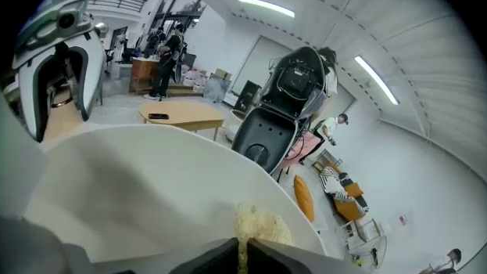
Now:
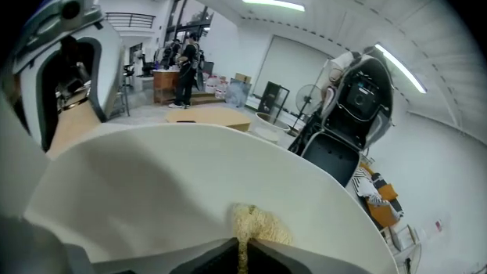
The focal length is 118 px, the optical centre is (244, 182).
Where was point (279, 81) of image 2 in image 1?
[259, 80]
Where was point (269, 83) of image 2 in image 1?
[248, 82]
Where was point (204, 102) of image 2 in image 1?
[180, 95]
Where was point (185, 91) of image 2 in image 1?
[162, 82]
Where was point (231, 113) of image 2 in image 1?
[207, 108]
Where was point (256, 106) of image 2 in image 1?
[232, 103]
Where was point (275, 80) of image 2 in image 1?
[255, 79]
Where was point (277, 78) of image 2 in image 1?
[257, 78]
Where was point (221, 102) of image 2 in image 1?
[198, 96]
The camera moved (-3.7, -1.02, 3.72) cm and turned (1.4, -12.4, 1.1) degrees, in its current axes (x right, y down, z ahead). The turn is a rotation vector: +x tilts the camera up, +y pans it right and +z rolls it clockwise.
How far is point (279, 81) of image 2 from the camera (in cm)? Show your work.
Same point in image 1: (259, 80)
Lens distortion: too large to triangulate
Depth ~ 306.6 cm
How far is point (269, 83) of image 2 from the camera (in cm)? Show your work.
Same point in image 1: (248, 82)
Lens distortion: too large to triangulate
Depth ~ 279.2 cm
